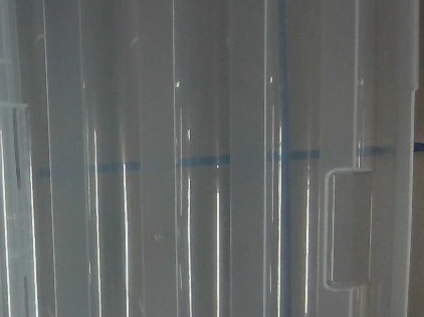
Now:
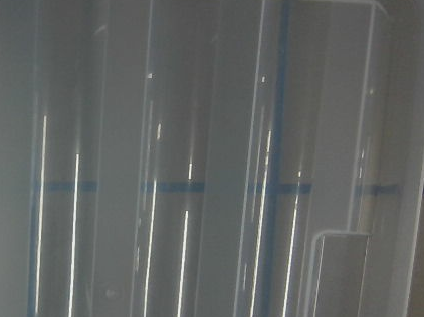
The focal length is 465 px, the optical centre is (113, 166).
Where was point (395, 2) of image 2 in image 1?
out of view
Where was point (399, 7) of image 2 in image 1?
out of view
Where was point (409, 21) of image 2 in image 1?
out of view
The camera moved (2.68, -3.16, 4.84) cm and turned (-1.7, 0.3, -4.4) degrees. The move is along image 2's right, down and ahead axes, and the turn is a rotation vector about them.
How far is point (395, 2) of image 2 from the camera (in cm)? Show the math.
Same point in image 1: out of view, so can't triangulate
Depth ≈ 25.9 cm
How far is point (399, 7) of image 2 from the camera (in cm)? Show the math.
Same point in image 1: out of view, so can't triangulate
Depth ≈ 25.9 cm
